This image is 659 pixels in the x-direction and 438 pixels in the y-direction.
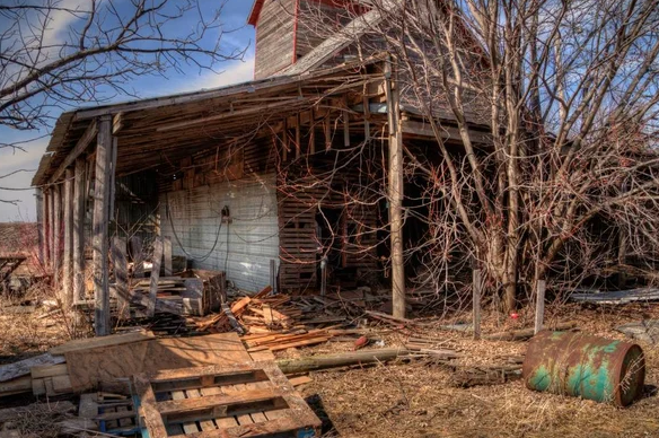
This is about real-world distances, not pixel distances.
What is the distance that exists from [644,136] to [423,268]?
8.07 meters

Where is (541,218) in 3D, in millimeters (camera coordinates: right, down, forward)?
(3703, -10, 9023)

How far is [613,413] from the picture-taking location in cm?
566

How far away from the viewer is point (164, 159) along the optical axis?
1573 cm

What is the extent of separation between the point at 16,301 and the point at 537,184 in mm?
11028

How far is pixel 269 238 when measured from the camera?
13195mm

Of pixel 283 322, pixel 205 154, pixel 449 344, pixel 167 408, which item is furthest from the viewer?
pixel 205 154

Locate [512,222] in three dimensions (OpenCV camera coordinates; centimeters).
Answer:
(348, 7, 979)

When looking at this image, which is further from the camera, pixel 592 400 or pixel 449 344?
pixel 449 344

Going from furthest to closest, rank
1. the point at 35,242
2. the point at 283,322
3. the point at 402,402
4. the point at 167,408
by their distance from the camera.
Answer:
the point at 35,242
the point at 283,322
the point at 402,402
the point at 167,408

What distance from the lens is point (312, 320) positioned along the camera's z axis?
10.3 metres

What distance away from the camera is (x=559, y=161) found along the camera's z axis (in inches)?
388

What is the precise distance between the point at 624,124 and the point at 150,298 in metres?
8.91

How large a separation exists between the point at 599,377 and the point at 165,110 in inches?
287

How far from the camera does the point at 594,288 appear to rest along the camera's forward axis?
1446cm

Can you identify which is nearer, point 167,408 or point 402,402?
point 167,408

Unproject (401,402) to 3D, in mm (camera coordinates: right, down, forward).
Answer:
(866, 2215, 6237)

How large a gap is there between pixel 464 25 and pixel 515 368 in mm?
7207

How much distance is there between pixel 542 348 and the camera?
6412 mm

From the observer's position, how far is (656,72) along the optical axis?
886 cm

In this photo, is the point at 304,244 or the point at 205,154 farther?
the point at 205,154

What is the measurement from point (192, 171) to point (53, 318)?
790cm

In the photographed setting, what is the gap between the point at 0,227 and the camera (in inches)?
1146
